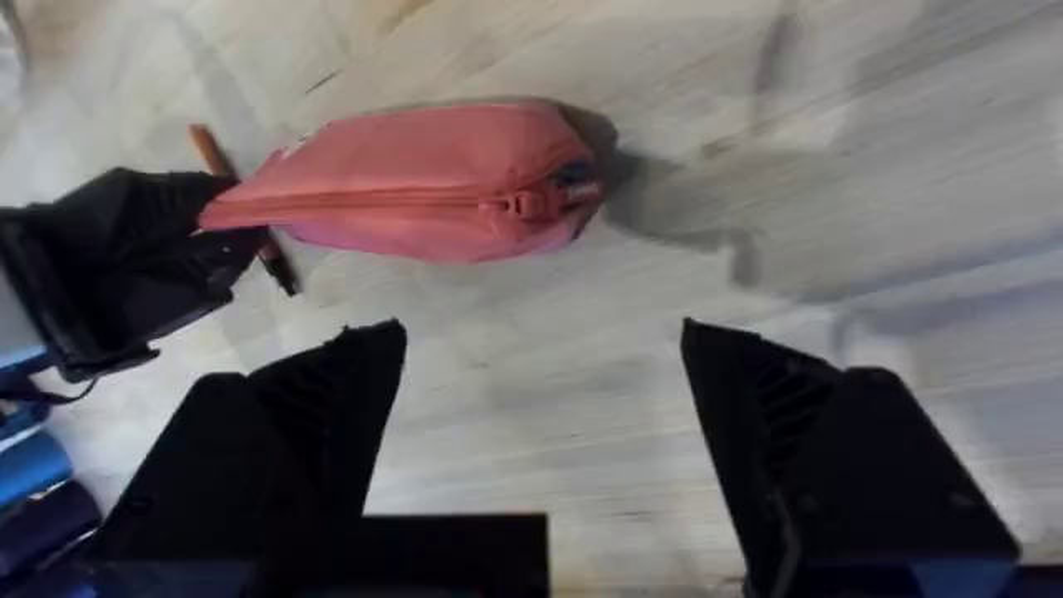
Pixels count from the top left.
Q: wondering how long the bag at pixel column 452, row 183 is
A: 0.211 m
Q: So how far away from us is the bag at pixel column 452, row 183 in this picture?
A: 0.273 m
